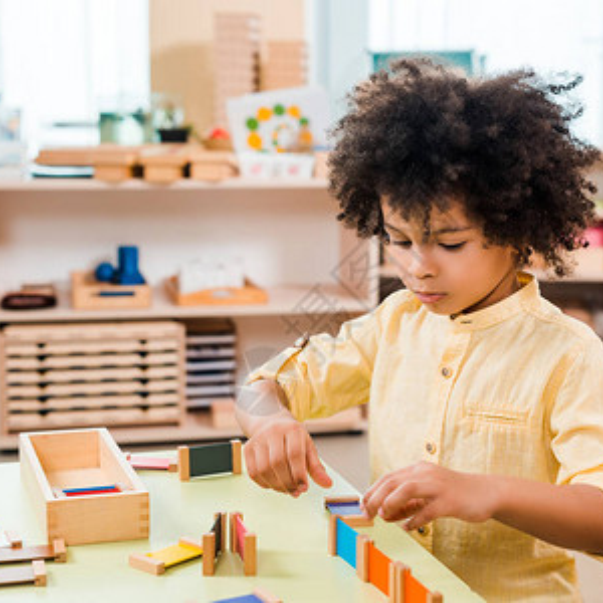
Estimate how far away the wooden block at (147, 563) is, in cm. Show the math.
Edge pixels: (129, 557), (165, 571)
Real size ≈ 3.7 cm
Size in the image = √((165 − 129)² + (571 − 557)²) = 39 px
Focal length ≈ 1060 px
Depth = focal length × real size ÷ size in the image = 1060 × 3.7 ÷ 39 = 100.6 cm
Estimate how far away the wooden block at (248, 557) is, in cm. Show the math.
Edge pixels: (249, 533), (248, 576)
Real size ≈ 4.2 cm
Size in the image = √((249 − 248)² + (576 − 533)²) = 43 px
Depth = focal length × real size ÷ size in the image = 1060 × 4.2 ÷ 43 = 103.5 cm
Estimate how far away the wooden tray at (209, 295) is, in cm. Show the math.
Edge pixels: (164, 290), (267, 294)
Real size ≈ 32.0 cm
Size in the image = √((267 − 164)² + (294 − 290)²) = 103 px
Depth = focal length × real size ÷ size in the image = 1060 × 32.0 ÷ 103 = 329.3 cm
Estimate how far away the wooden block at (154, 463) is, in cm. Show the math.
Edge pixels: (126, 460), (177, 462)
Real size ≈ 6.5 cm
Size in the image = √((177 − 126)² + (462 − 460)²) = 51 px
Depth = focal length × real size ÷ size in the image = 1060 × 6.5 ÷ 51 = 135.1 cm
